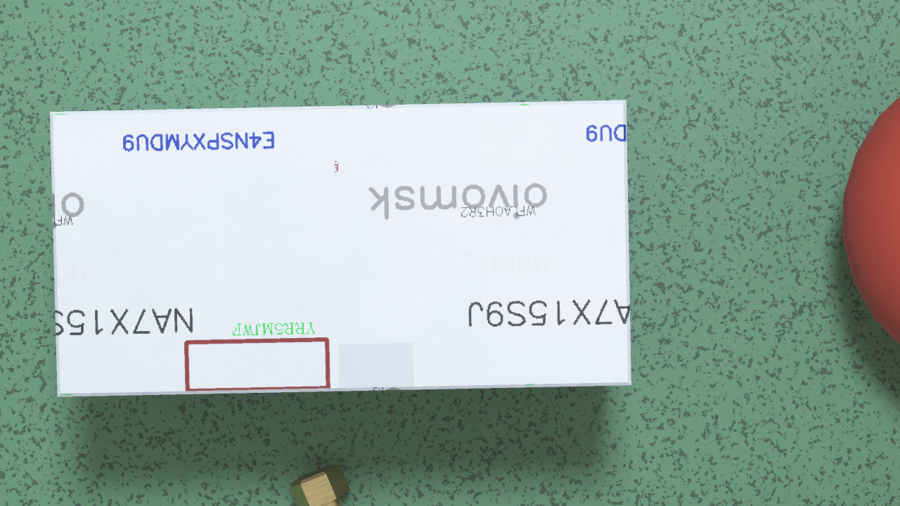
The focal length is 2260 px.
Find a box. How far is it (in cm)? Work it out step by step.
Position in the image: (341, 248)
Opposite edges: (53, 254), (627, 242)
Size in the image = √((627 - 53)² + (254 - 242)²) = 574 px
True size ≈ 13.2 cm
Distance from the camera = focal length · true size / size in the image = 2260 · 13.2 / 574 = 52.0 cm
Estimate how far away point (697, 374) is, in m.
0.601
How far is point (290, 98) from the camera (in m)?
0.599
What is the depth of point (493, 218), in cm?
52.1
